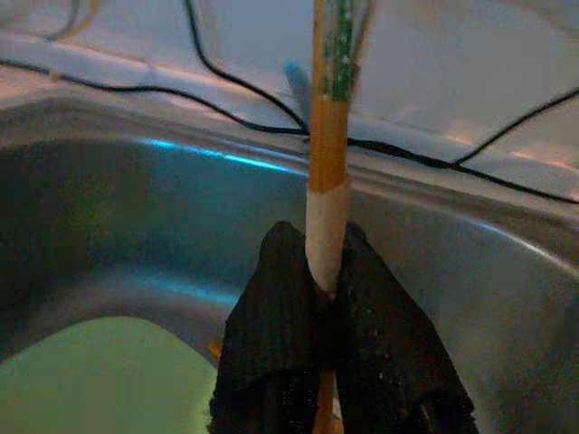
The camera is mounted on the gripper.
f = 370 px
(1) Estimate how far the chopstick at pixel x=327, y=136 lies from the spot at pixel x=449, y=120 in the physical scene. Give it in mm. Reply in plain English.
Solution: Roughly 379 millimeters in a straight line.
(2) Estimate how far the spot at pixel x=320, y=232 lies from the spot at pixel x=273, y=71 in the physical scene. Give it in mm. Reply in plain English.
Solution: Roughly 350 millimeters in a straight line.
(3) Estimate how far the spot at pixel x=314, y=256 lies from the spot at pixel x=442, y=230 in the physical scene. Give it in mm. Reply in plain English.
Solution: Roughly 295 millimeters in a straight line.
